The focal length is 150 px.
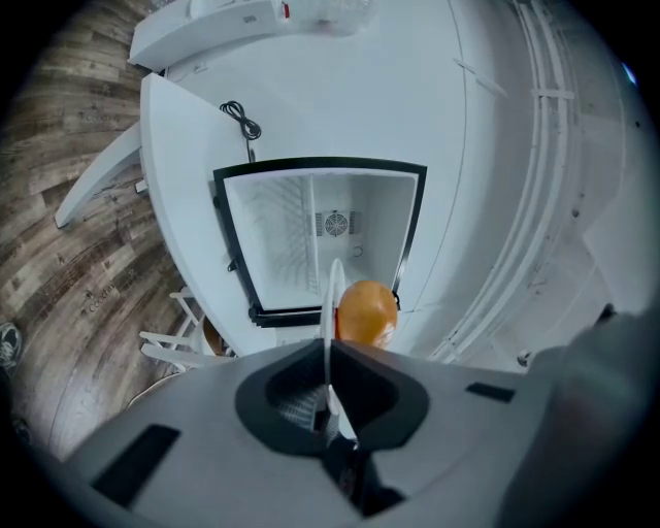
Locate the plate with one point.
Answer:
(334, 294)

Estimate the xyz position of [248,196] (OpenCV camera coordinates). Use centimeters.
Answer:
(-20.9, -17.5, 35.5)

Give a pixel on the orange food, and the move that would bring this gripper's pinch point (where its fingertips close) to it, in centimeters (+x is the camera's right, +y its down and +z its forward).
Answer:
(365,315), offset (2.5, -0.7, 2.5)

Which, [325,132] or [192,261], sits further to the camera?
[325,132]

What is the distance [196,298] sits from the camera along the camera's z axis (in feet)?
0.797

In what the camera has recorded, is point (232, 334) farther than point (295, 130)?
No

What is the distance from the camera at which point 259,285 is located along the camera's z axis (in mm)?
419

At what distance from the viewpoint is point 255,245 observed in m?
0.418

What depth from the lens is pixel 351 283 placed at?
55.0 cm

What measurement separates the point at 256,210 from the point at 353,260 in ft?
1.361

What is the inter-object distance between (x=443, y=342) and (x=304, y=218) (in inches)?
103.55

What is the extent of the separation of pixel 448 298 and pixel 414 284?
0.795 meters

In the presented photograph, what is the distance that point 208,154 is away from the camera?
0.244 m

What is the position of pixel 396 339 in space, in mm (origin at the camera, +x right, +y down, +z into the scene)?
(1058, 1193, 2203)

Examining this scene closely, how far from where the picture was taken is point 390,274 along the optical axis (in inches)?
18.62

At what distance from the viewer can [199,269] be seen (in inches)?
9.42

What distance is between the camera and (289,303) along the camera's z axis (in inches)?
18.52

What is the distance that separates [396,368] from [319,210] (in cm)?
51.8

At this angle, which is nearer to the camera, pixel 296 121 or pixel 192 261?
pixel 192 261
